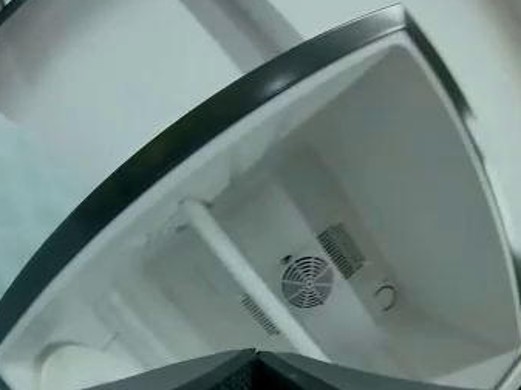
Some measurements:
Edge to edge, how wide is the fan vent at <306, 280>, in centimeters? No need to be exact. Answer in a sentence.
The fan vent at <306, 280> is roughly 8 cm across.

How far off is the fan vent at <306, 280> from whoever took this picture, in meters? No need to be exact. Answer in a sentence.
The camera sees the fan vent at <306, 280> at a depth of 0.33 m.

